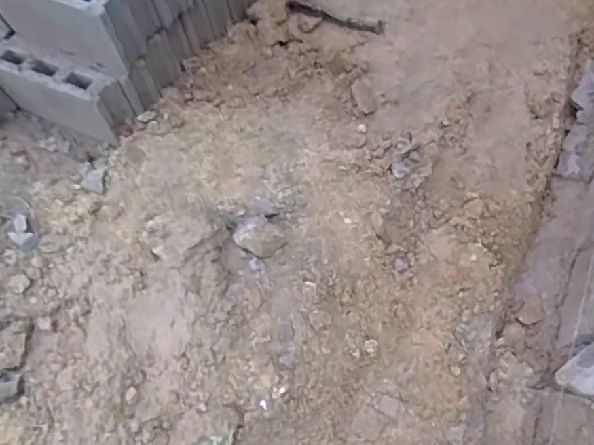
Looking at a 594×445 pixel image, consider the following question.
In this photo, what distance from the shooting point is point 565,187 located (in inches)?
66.38

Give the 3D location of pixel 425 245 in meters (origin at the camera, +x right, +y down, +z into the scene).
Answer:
(0.347, 0.063, 1.412)

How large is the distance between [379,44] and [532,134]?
63.7cm

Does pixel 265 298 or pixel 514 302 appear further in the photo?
pixel 514 302

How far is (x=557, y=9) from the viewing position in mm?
2071

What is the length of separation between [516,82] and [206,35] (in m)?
1.088

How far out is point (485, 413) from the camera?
128.7 cm

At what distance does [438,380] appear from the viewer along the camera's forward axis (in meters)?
1.266

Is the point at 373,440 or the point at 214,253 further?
the point at 214,253

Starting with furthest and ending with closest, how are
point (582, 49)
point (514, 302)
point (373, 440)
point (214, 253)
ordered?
point (582, 49) > point (514, 302) > point (214, 253) > point (373, 440)

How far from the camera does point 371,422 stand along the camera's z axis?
1194mm

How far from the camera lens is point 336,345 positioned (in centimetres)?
123.7

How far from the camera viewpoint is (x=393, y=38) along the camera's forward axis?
1.931 m

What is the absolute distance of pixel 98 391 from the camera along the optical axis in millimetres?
1215

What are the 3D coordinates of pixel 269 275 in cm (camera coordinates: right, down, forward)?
(-6.5, 12.8, 131.8)

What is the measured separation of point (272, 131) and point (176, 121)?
1.037ft

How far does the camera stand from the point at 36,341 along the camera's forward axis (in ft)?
4.523

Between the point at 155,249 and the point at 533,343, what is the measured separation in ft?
3.370

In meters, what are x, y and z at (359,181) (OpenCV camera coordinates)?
(0.175, -0.114, 1.474)

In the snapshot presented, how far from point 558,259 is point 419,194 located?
0.489 metres

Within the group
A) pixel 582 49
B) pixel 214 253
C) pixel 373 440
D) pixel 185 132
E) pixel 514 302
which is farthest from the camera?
pixel 582 49

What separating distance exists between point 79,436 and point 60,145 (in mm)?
980

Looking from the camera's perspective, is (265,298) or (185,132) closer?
(265,298)
